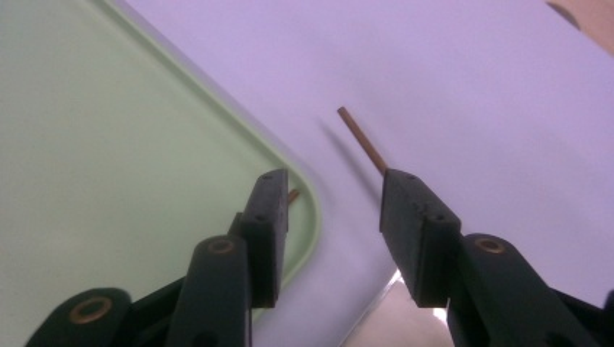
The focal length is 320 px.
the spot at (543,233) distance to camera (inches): 7
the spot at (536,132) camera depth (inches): 8
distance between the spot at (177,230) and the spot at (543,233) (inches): 8
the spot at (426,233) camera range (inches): 3
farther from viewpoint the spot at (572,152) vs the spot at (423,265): spot at (572,152)
